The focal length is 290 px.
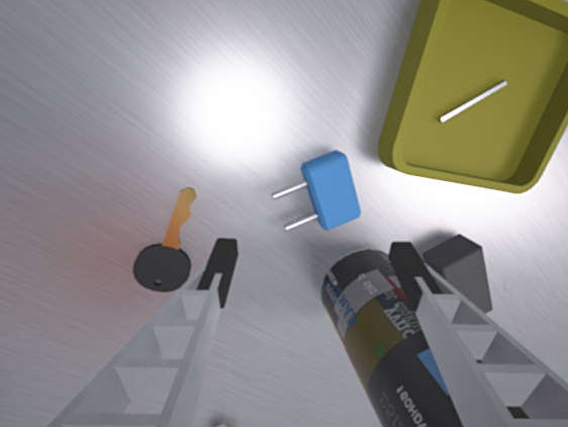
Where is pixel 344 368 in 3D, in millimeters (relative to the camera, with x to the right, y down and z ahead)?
(45, 116, 211)

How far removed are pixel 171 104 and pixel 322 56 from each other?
7.1cm

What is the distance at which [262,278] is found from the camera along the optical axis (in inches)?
6.62

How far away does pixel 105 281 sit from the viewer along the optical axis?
15.0 cm

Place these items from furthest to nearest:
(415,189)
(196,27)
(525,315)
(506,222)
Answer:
(525,315), (506,222), (415,189), (196,27)

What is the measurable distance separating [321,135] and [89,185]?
0.363ft

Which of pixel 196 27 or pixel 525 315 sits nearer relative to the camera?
pixel 196 27

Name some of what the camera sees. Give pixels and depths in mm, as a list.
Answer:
- can [394, 359]: 107 mm
- block [462, 268]: 169 mm
- tray [476, 58]: 142 mm
- plug [325, 191]: 141 mm
- key [167, 253]: 148 mm

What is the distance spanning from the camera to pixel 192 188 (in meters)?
0.14

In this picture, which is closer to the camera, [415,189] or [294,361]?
[415,189]

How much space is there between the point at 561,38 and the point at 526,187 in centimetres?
7.7

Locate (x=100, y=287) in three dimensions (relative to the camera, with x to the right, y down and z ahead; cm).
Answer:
(-9.5, 3.9, 15.1)

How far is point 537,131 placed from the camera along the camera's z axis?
0.533 feet

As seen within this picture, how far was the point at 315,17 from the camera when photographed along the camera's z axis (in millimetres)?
125

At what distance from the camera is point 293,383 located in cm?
20.6

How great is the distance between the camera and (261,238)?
0.16m

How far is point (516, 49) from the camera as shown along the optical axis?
0.14 m

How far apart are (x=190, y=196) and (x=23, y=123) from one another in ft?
0.23
